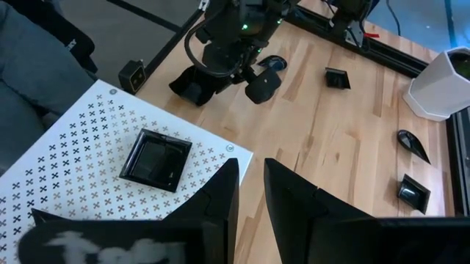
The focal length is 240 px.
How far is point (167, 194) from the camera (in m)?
0.267
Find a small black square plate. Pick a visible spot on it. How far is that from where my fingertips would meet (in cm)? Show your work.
Where the fingertips would meet: at (257, 171), depth: about 10.9 cm
Small black square plate: at (154, 166), depth: about 26.7 cm
Ahead = object depth - fingertip depth = 26.7 - 10.9 = 15.8 cm
Right of the fingertips: about -10.0 cm
Down from the fingertips: about 2.1 cm
Distance = sqrt(ahead^2 + right^2 + down^2) = sqrt(15.8^2 + (-10.0)^2 + 2.1^2) = 18.8 cm
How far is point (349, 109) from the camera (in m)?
0.593
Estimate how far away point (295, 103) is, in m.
0.568
